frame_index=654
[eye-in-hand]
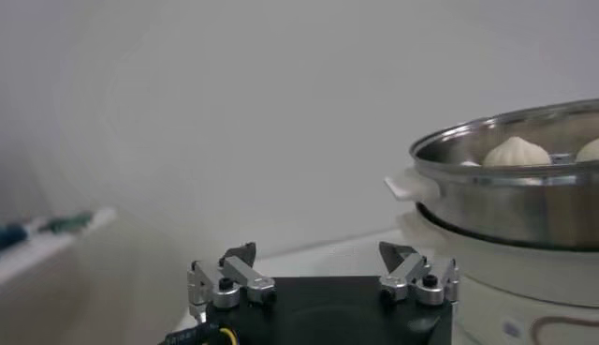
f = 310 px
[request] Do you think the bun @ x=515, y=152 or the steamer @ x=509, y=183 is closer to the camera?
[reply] The steamer, I think.
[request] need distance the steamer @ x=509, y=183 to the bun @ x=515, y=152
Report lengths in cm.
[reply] I'd say 17.6 centimeters.
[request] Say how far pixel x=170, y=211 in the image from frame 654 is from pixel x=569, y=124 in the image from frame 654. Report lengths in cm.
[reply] approx 73.9 centimeters
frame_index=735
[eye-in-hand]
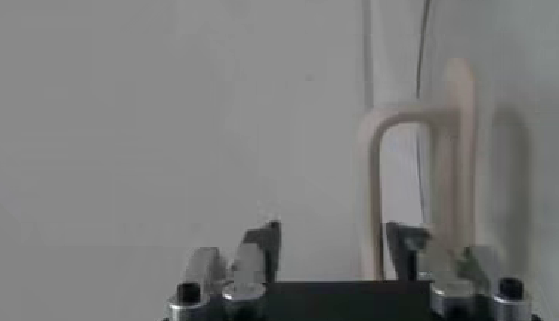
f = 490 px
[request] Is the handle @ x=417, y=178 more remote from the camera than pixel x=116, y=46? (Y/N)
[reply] N.
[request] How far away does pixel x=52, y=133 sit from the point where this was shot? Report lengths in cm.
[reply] About 55.9 centimeters from the camera.
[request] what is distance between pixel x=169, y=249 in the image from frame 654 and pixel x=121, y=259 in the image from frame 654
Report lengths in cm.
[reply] Around 12.4 centimeters, point to point.
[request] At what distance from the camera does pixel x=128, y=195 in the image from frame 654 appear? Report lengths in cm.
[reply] The camera is 69.6 centimeters from pixel x=128, y=195 in the image from frame 654.
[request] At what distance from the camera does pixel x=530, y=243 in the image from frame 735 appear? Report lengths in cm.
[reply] Its depth is about 21.0 centimeters.
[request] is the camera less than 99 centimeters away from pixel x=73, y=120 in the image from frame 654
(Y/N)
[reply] Y.
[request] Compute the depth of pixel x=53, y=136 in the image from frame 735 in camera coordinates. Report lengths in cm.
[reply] Looks like 56.0 centimeters.
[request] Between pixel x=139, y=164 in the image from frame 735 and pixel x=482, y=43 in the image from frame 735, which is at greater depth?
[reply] Probably pixel x=139, y=164 in the image from frame 735.
